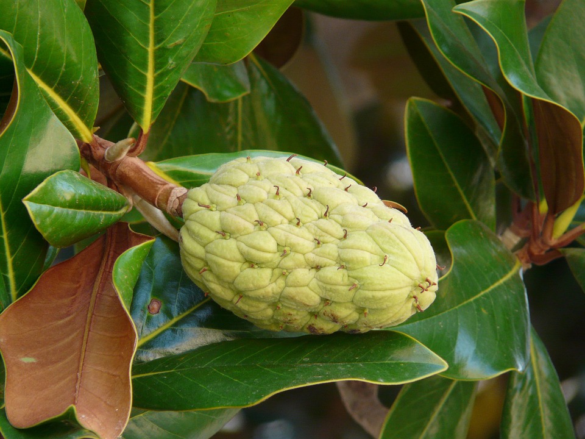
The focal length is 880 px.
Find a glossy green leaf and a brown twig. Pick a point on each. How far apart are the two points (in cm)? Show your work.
Glossy green leaf: at (276, 367), depth ~ 30.6 cm
Brown twig: at (134, 177), depth ~ 32.2 cm
Offset in the image plane ~ 8.4 cm
Depth offset = 32.2 - 30.6 = 1.6 cm
Straight-line distance = sqrt(offset in the image plane**2 + depth offset**2) = sqrt(8.4**2 + 1.6**2) = 8.6 cm
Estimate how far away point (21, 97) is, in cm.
27.9
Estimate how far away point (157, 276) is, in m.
0.34
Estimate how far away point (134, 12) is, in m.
0.30
